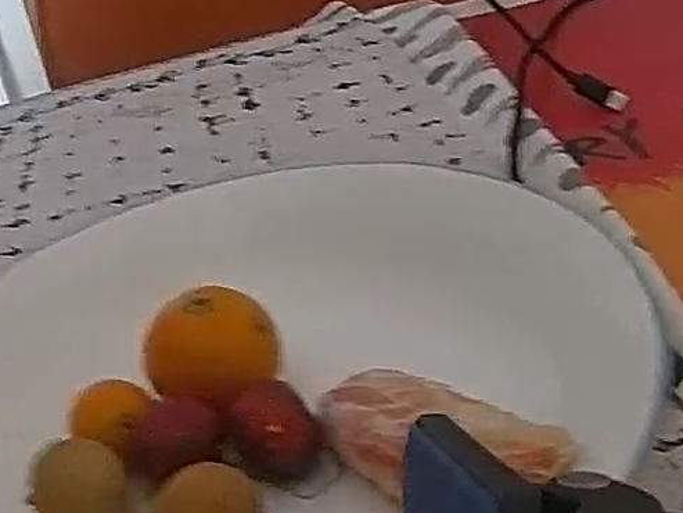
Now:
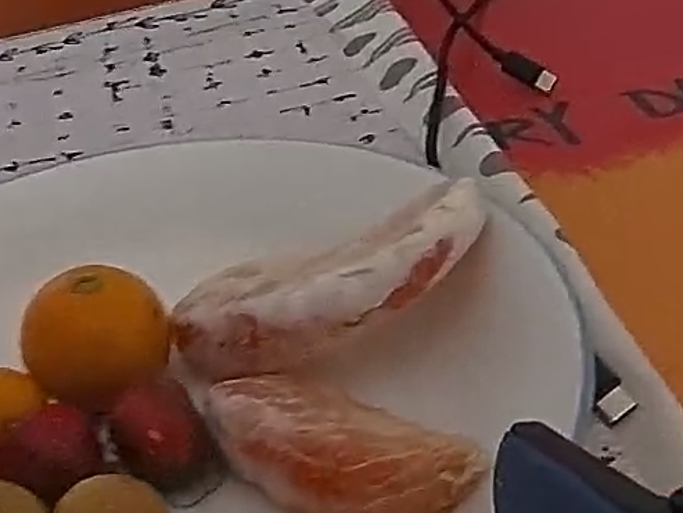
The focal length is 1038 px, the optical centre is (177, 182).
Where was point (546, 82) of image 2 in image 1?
[617, 101]
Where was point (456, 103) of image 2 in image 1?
[534, 124]
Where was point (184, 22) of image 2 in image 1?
[272, 58]
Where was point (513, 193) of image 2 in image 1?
[592, 205]
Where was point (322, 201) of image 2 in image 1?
[418, 219]
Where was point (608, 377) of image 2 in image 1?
out of view
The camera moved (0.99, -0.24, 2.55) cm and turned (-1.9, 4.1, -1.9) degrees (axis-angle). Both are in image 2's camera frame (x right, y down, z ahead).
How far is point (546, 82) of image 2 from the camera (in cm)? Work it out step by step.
In image 1: (617, 101)
Lens distortion: too large to triangulate
Depth by eye ≈ 39.1 cm
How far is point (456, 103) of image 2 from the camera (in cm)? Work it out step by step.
In image 1: (534, 124)
Lens distortion: too large to triangulate
Depth by eye ≈ 35.4 cm
